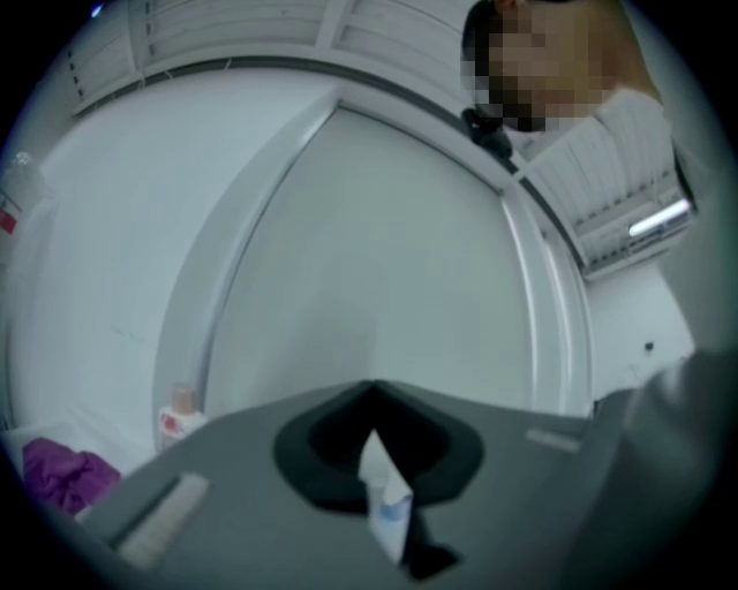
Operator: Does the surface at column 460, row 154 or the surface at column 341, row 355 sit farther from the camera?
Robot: the surface at column 460, row 154
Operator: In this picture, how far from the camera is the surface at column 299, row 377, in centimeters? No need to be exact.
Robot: 37 centimetres
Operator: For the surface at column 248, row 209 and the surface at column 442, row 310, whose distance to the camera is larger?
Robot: the surface at column 442, row 310
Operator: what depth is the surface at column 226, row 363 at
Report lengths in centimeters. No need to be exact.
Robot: 32 centimetres
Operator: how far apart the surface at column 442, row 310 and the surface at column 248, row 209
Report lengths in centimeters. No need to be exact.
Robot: 69 centimetres
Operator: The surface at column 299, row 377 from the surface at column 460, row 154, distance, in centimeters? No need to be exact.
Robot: 172 centimetres
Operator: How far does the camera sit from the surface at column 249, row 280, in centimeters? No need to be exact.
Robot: 39 centimetres
